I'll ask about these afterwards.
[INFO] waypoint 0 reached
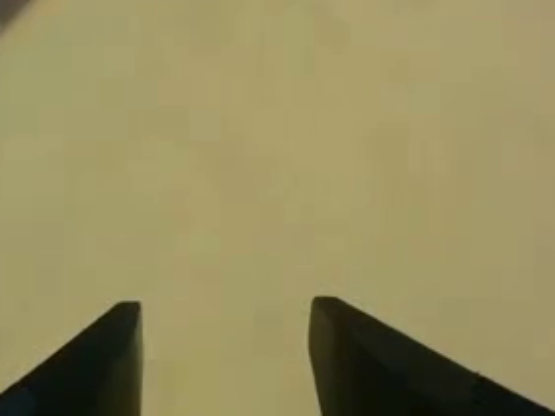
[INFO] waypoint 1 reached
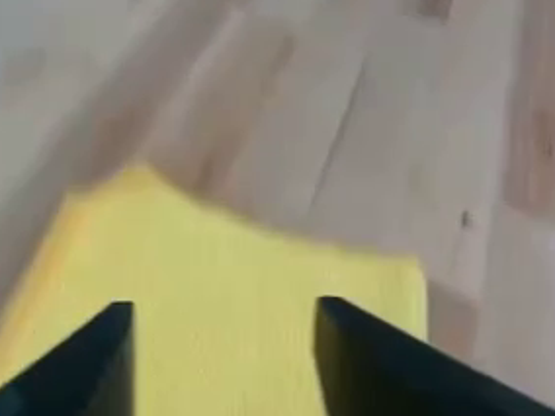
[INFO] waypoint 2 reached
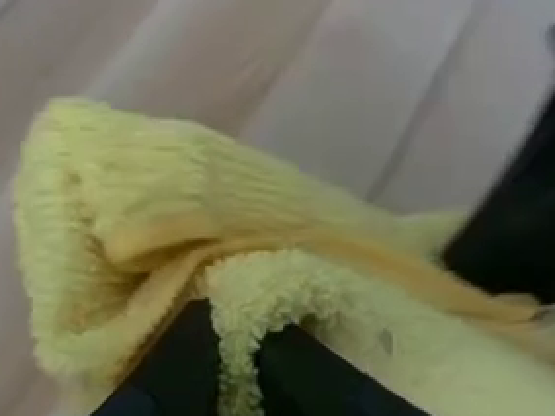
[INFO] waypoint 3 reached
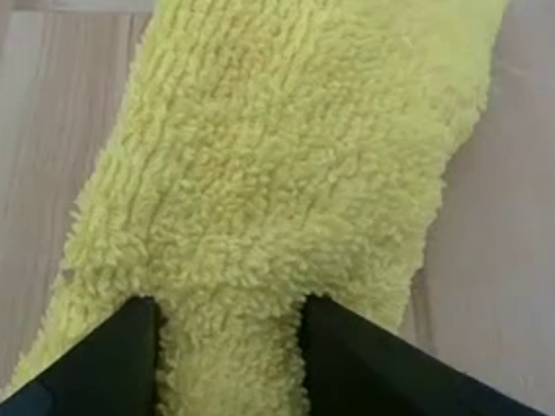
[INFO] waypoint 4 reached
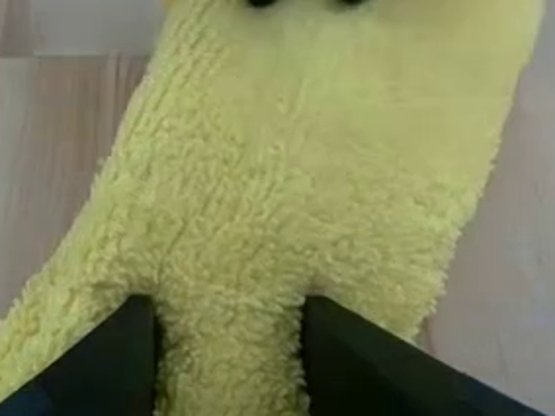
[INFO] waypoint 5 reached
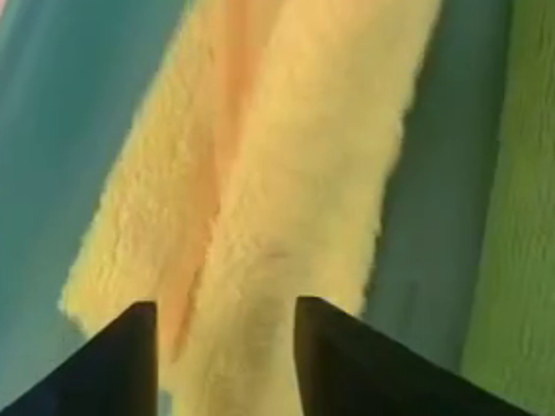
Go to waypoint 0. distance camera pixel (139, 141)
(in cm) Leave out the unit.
21.7
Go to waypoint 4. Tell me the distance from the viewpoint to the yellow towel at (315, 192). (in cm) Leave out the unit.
11.2
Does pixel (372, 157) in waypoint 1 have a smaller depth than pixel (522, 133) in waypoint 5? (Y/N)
N
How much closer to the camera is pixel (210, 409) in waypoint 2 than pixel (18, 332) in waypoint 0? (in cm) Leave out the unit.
14.1
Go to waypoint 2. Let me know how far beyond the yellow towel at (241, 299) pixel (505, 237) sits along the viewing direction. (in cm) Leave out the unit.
7.3
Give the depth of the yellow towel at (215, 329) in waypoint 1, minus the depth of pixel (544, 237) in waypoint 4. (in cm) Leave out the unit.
10.5
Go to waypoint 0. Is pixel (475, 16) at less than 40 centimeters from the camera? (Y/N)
Y
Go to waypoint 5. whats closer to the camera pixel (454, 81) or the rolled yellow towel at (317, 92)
rolled yellow towel at (317, 92)
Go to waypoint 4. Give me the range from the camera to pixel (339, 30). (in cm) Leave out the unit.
12.7
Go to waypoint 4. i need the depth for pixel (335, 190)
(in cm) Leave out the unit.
11.4
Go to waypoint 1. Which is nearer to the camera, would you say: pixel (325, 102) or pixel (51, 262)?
pixel (51, 262)
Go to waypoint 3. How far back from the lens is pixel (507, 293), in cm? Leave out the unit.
13.4
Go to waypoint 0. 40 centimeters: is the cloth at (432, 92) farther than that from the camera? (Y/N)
N
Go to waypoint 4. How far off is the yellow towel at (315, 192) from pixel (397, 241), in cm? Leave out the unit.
1.7
